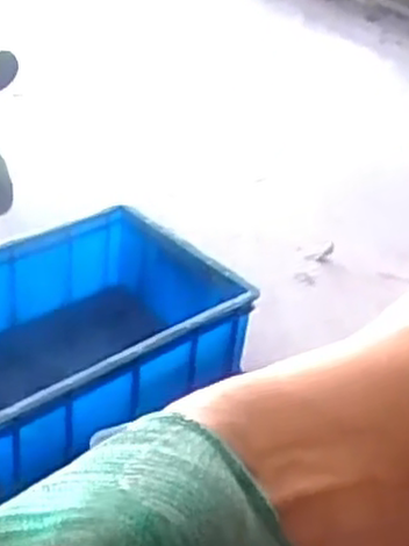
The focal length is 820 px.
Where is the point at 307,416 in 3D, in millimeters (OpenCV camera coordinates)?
(34, 47, 271)

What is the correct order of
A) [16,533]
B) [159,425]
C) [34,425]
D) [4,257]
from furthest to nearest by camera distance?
[4,257]
[34,425]
[159,425]
[16,533]

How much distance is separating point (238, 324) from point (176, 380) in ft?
0.38

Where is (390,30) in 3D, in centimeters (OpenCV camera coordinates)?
(63.1, -82.0, 273.0)

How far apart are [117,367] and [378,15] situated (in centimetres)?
220.2

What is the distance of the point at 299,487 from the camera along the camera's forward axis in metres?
0.26

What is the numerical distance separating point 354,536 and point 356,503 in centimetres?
1.0

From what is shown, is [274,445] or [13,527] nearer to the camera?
[13,527]

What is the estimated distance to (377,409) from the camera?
27.7 centimetres

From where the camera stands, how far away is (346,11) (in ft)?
9.12

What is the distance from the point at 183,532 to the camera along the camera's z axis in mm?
196

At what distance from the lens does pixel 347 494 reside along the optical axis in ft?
0.87

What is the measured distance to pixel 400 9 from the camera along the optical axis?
271.7 cm

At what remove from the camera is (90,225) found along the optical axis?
1.16m

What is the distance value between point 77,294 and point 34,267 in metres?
0.08

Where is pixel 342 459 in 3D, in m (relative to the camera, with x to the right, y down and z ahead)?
(0.044, 0.060, 0.267)

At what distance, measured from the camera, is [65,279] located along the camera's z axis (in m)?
1.17

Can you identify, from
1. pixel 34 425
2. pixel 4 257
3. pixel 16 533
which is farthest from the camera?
pixel 4 257

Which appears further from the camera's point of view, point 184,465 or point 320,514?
point 320,514

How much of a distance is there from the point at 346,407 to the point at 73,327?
3.125ft

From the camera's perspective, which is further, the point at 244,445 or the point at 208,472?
the point at 244,445

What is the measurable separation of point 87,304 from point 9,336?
0.12 meters

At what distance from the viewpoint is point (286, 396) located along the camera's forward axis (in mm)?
272
